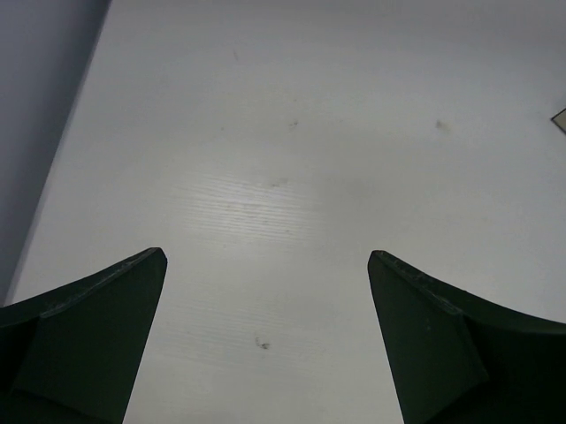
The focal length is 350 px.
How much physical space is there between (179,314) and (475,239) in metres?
0.35

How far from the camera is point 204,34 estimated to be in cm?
48.6

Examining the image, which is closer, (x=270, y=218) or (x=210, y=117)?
(x=270, y=218)

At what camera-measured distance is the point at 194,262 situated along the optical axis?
396 mm

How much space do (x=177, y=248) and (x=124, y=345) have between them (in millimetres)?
297

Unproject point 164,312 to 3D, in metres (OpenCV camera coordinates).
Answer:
(-0.128, 0.105, 0.381)

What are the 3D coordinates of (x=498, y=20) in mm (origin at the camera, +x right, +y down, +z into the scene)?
(323, -291, 504)

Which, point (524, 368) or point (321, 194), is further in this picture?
point (321, 194)

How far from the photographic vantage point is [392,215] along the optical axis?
0.42m

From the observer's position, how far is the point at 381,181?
16.88 inches

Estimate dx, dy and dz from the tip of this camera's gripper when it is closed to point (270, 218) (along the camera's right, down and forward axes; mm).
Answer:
(-5, -16, 263)

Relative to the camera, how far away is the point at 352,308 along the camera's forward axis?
1.266ft

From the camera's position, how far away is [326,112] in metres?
0.45

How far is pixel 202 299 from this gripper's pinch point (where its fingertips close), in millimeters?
260

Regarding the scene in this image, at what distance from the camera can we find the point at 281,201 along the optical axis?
419 mm

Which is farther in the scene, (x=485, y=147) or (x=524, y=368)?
(x=485, y=147)

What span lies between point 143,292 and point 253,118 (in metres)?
0.36

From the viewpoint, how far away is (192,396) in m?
0.36

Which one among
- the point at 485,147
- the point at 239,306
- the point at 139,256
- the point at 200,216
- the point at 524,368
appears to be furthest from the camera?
the point at 485,147

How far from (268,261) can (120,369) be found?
0.29m

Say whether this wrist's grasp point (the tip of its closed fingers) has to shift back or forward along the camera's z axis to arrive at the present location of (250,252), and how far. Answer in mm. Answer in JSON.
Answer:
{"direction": "forward", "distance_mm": 252}

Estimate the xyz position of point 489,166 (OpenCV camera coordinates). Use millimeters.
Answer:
(269, -66, 438)

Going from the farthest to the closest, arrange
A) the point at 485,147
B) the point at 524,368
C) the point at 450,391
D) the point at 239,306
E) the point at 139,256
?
the point at 485,147 > the point at 239,306 > the point at 139,256 > the point at 450,391 > the point at 524,368

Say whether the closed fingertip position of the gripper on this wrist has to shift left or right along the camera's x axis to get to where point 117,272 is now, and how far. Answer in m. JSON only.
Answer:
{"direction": "left", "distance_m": 0.047}

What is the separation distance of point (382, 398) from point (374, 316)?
0.08 meters

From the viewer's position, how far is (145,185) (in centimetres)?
42.1

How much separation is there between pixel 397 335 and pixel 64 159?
0.46m
